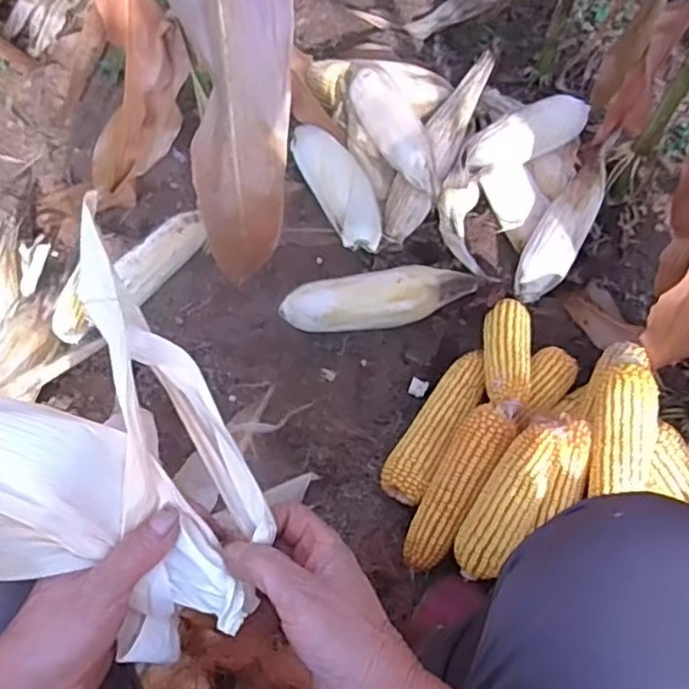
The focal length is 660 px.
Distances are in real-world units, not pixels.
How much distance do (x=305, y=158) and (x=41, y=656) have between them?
2.755ft

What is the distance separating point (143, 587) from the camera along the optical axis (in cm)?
36.1

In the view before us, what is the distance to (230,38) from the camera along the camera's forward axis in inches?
18.74

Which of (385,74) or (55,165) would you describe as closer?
(385,74)

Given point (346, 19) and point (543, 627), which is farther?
point (346, 19)

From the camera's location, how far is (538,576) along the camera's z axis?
0.424m

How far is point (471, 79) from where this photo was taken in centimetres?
105.0

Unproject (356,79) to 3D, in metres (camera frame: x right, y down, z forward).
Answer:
(0.018, -0.408, 1.050)

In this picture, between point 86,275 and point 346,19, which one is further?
point 346,19

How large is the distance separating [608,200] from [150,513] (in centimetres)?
88.6

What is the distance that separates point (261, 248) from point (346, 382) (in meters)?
0.370

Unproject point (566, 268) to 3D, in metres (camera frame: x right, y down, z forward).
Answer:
(0.315, -0.106, 0.961)

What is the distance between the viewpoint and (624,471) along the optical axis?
710mm

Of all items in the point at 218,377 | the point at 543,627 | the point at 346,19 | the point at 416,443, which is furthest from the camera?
the point at 346,19

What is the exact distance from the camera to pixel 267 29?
0.477m

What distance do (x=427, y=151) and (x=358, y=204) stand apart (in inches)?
4.92

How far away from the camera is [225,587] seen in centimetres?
36.1

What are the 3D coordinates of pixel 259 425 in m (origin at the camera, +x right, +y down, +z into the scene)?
(-0.112, 0.107, 0.861)

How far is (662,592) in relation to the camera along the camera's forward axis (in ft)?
1.247

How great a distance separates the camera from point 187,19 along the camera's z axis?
18.19 inches

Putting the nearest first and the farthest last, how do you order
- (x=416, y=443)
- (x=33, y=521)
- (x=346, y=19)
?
(x=33, y=521)
(x=416, y=443)
(x=346, y=19)

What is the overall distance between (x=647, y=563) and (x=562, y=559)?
5.0 centimetres

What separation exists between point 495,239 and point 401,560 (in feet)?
1.680
